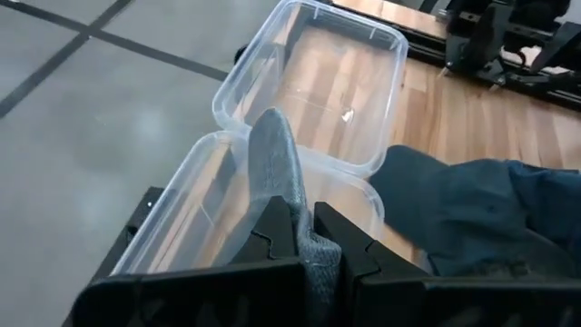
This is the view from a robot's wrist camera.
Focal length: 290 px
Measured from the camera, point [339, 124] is 0.513 meters away.
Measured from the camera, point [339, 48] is 0.615 meters away.
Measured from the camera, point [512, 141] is 0.546 meters away.
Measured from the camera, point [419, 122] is 0.542 meters away.
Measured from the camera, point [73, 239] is 1.112 meters away.
